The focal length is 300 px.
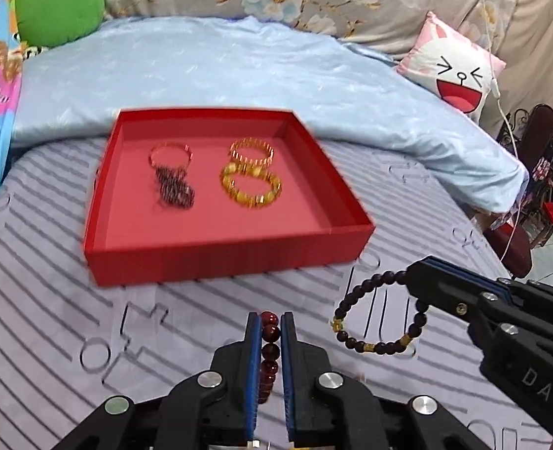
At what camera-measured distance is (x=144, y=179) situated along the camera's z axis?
1.035ft

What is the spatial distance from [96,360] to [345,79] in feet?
2.420

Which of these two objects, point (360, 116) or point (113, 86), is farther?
point (360, 116)

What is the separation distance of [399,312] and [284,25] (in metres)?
1.097

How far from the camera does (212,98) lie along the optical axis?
42.9 cm

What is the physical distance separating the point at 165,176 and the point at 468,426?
1.276ft

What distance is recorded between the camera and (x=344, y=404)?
63 millimetres

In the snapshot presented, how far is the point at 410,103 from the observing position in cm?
69.2

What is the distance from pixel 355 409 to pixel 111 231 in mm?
262

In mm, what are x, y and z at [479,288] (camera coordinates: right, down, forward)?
(88, 26, 108)

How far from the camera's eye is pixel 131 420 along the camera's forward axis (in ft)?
0.191

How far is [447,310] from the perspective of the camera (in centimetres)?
11.7

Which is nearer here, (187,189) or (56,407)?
(56,407)

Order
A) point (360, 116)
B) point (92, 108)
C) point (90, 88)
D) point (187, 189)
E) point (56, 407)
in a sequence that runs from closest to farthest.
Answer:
point (56, 407), point (187, 189), point (92, 108), point (90, 88), point (360, 116)

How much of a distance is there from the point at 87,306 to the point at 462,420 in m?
0.330

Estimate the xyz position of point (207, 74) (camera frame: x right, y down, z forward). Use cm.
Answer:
(-12.3, -27.7, 49.7)

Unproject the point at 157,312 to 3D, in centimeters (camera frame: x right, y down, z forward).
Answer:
(-9.1, 6.6, 21.2)

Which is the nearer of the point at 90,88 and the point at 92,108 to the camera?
the point at 92,108

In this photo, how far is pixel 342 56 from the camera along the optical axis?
880mm

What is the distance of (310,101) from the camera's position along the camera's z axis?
492mm

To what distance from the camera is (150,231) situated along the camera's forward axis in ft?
0.870

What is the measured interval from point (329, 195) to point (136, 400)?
26.9cm

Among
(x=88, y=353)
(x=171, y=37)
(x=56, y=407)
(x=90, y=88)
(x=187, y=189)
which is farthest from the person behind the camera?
(x=171, y=37)
